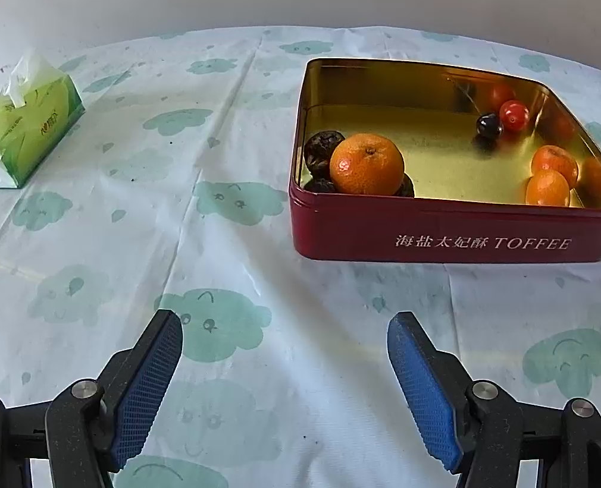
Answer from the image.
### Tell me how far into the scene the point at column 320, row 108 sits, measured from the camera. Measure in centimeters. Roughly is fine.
~32 centimeters.

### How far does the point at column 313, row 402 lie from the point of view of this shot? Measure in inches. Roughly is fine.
~7 inches.

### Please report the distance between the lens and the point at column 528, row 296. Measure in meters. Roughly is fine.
~0.19 meters.

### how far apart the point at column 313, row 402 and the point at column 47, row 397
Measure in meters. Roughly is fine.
~0.15 meters.

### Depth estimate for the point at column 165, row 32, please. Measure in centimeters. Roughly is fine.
~61 centimeters.

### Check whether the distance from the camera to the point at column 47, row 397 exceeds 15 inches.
No.

